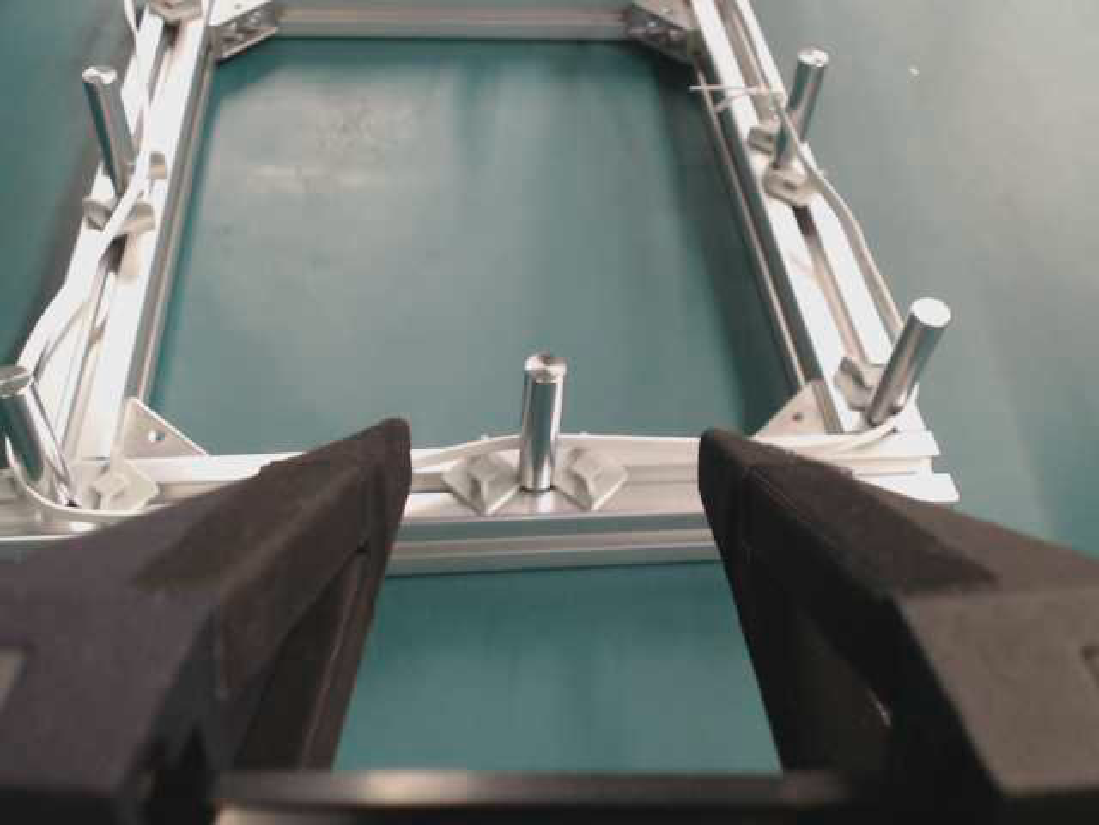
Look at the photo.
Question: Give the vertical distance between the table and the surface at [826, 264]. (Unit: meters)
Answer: 0.028 metres

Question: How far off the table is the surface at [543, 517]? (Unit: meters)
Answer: 0.031 metres

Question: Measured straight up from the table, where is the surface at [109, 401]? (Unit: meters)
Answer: 0.027 metres

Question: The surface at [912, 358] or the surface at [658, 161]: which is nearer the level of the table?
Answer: The surface at [658, 161]

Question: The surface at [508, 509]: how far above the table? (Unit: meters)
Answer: 0.031 metres

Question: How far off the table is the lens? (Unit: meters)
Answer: 0.315 metres

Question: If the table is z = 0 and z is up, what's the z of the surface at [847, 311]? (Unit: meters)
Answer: 0.030 metres

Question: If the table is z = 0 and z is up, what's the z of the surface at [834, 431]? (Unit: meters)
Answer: 0.024 metres

